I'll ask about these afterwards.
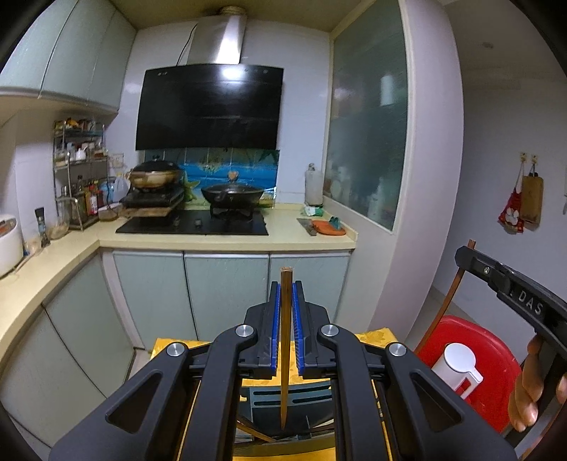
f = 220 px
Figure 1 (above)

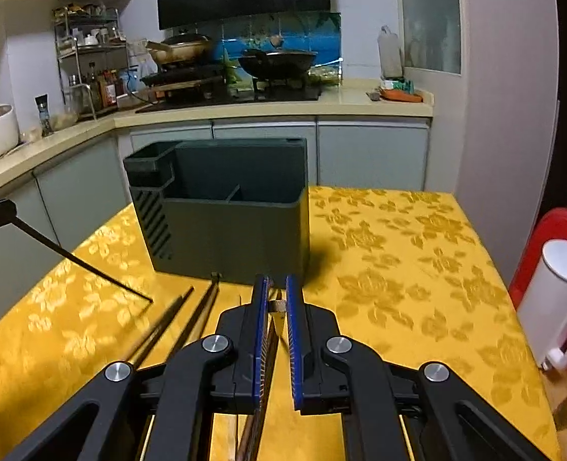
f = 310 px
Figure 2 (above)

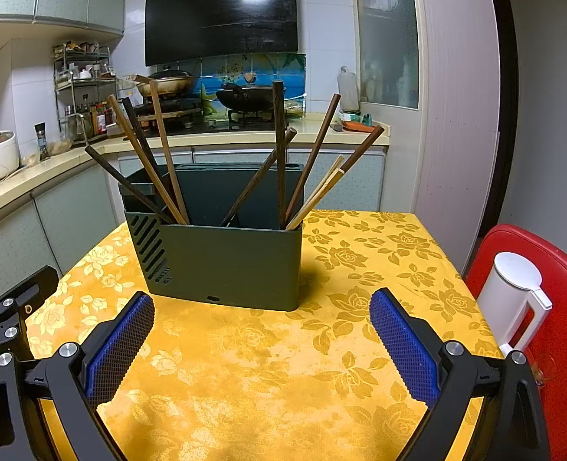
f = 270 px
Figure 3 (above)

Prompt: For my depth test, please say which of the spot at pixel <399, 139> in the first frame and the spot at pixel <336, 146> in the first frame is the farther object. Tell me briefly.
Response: The farther one is the spot at pixel <336, 146> in the first frame.

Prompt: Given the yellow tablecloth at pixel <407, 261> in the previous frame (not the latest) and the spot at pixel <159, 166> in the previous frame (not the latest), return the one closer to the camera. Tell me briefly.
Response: The spot at pixel <159, 166> in the previous frame (not the latest), it seems.

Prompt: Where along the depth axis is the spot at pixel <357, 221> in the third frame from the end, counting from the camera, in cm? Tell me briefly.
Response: I'd estimate 97.3 cm.

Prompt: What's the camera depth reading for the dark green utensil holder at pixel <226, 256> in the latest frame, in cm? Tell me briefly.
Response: 28.9 cm from the camera.

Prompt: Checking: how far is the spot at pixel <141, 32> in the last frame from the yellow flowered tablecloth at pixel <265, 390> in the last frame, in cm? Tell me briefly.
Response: Just about 184.1 cm.

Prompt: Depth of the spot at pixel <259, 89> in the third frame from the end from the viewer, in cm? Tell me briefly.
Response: Approximately 102.9 cm.

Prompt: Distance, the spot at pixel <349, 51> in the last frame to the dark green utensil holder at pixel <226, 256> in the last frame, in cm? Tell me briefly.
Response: Just about 145.1 cm.

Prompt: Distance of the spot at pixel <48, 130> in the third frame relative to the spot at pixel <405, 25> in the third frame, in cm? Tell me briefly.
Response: Close to 163.0 cm.

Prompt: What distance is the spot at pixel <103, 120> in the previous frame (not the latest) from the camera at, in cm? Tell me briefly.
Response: 107.5 cm from the camera.

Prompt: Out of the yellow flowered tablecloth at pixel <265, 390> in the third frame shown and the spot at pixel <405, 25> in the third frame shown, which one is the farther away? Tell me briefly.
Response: It would be the spot at pixel <405, 25> in the third frame shown.

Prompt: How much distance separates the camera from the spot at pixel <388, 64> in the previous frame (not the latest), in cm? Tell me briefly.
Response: It's roughly 122.2 cm from the lens.

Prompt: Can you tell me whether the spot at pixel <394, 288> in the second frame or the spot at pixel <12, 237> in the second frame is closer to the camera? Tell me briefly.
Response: The spot at pixel <394, 288> in the second frame is nearer.

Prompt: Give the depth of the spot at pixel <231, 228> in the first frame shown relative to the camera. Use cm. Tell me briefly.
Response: That's 99.9 cm.

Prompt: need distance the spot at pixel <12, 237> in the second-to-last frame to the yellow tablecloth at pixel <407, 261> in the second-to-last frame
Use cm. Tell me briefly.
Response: 98.1 cm

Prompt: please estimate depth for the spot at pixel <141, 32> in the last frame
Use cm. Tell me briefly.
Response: It's about 112.9 cm away.

